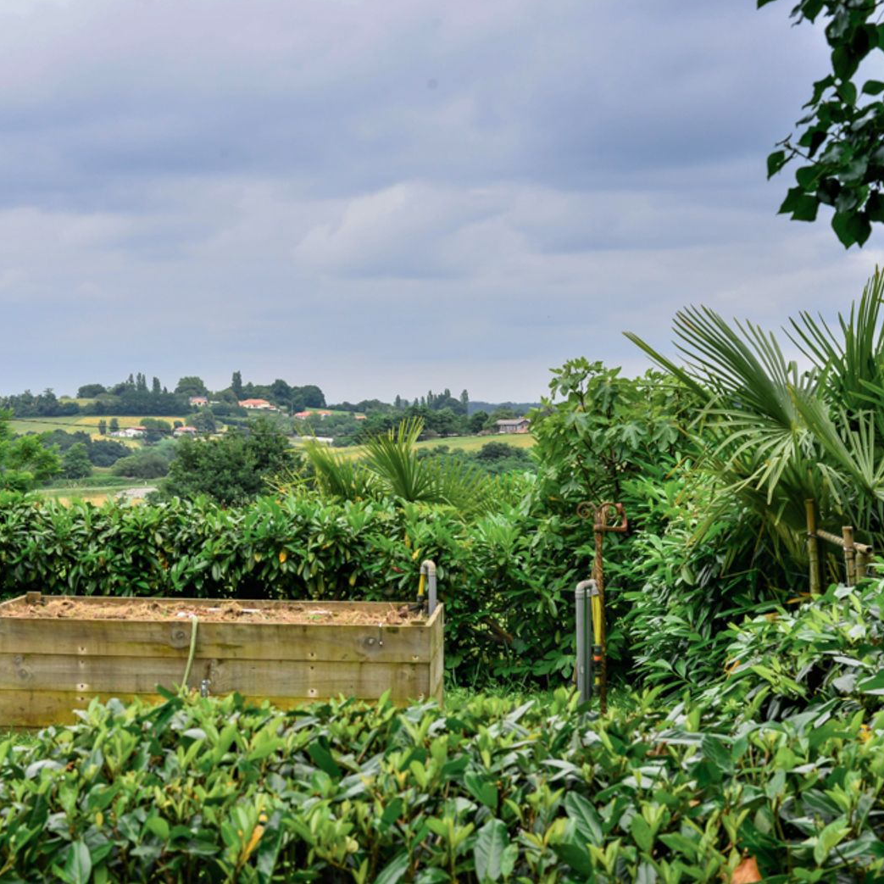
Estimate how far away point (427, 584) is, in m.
6.391
